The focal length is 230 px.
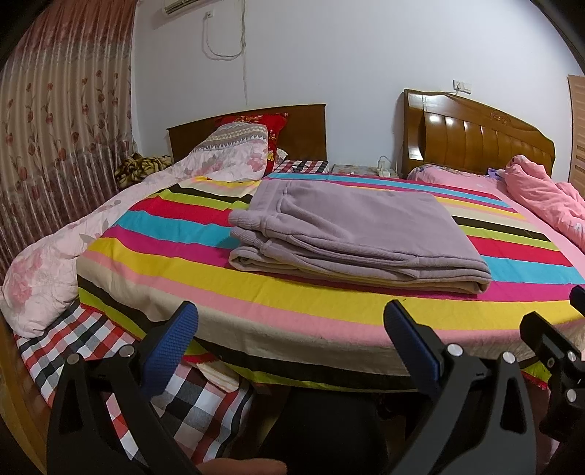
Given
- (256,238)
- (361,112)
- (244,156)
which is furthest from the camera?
(361,112)

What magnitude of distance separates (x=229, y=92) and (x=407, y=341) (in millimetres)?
1988

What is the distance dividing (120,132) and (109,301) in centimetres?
213.9

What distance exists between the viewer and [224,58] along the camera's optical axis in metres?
1.36

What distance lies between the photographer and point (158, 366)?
6.3cm

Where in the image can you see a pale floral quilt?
(55,263)

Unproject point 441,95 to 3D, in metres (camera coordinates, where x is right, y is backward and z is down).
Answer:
(1.093, -1.112, -1.058)

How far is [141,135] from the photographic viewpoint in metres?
1.82

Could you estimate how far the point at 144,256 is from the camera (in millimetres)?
312

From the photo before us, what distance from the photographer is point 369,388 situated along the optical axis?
20.2 centimetres

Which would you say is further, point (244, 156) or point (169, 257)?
point (244, 156)

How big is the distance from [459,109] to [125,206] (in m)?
2.08

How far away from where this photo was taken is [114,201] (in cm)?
87.8

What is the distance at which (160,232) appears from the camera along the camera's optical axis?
0.37 metres

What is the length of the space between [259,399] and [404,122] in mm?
1773

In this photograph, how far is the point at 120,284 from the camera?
275 mm

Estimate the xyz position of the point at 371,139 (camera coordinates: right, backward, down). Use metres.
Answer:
(0.600, -1.500, -0.760)
